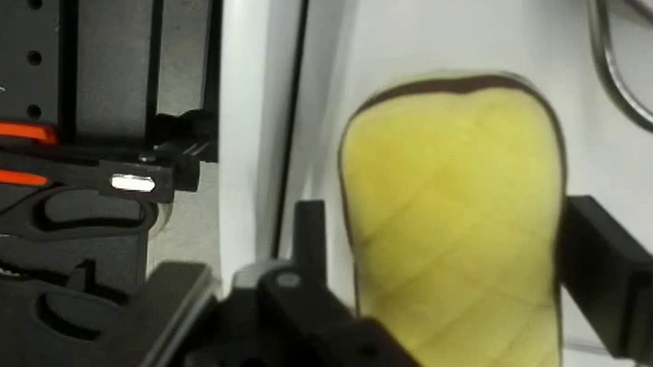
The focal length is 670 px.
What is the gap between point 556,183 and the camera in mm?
149

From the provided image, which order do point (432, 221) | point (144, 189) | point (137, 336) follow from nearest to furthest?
point (137, 336) < point (432, 221) < point (144, 189)

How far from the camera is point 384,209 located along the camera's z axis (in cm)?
14.7

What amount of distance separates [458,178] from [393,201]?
0.049ft

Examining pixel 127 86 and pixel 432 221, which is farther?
pixel 127 86

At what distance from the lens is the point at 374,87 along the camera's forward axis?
0.184 m

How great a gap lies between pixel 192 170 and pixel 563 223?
18.9cm

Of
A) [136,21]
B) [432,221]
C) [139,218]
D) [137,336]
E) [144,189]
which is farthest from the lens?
[139,218]

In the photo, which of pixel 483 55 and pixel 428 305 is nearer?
pixel 428 305

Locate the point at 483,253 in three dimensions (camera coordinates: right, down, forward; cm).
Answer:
(3.3, 1.5, 14.3)

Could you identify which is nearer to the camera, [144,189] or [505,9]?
[505,9]

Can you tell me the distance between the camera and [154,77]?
0.322 meters

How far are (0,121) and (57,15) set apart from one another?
0.191 feet

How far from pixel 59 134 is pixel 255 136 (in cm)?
20.5

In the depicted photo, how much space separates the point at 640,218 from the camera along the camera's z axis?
18.6 cm

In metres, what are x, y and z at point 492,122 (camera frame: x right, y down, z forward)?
(0.036, -0.013, 0.145)

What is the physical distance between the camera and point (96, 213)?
1.103 ft

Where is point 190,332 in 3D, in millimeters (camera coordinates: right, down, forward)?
(-22, 24, 109)

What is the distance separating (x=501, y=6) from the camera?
0.176 meters

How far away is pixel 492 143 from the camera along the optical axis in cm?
14.4

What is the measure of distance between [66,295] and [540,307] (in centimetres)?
26.8

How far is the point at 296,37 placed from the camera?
174 mm

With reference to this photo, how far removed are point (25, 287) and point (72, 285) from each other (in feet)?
0.085
